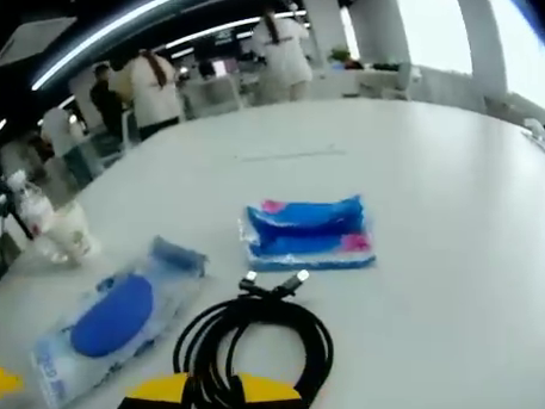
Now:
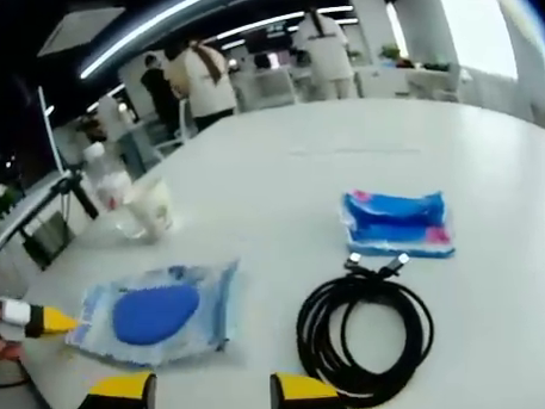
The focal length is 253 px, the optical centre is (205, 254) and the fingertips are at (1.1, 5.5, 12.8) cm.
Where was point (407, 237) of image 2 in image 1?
[318, 248]
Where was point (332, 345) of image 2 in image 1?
[217, 372]
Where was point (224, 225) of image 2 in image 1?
[137, 246]
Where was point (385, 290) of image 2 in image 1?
[283, 310]
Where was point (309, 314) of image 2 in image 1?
[185, 344]
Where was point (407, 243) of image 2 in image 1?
[317, 255]
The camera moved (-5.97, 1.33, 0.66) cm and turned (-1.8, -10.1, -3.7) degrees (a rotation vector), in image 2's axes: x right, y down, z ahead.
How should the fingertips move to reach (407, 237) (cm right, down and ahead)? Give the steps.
Same point in image 1: (318, 248)
Lens distortion: too large to triangulate
Estimated depth ≈ 19.9 cm
Right of the camera ≈ 20.7 cm
Down from the camera ≈ -1.7 cm
Offset = (right, down, depth) - fingertips = (20.7, -1.7, 19.9) - (1.1, 5.5, 12.8) = (19.6, -7.2, 7.1) cm
Between the fingers? no
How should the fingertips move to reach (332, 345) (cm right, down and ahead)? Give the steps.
Same point in image 1: (217, 372)
Lens distortion: too large to triangulate
Estimated depth ≈ 16.2 cm
Right of the camera ≈ 9.4 cm
Down from the camera ≈ 6.7 cm
Offset = (right, down, depth) - fingertips = (9.4, 6.7, 16.2) - (1.1, 5.5, 12.8) = (8.3, 1.2, 3.4) cm
Between the fingers? no
